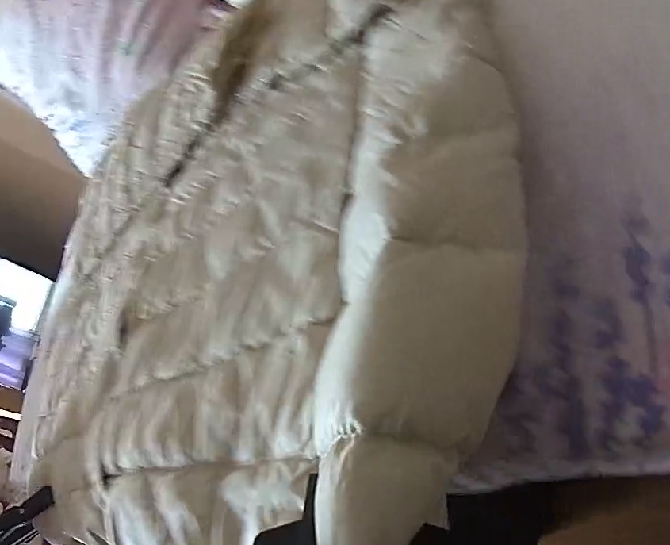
greater camera distance (the spot at column 545, row 44, the spot at column 76, row 497): the spot at column 76, row 497
estimated depth of the spot at column 13, row 240: 103.0 cm
closer one (the spot at column 310, row 232, the spot at column 214, row 181): the spot at column 310, row 232
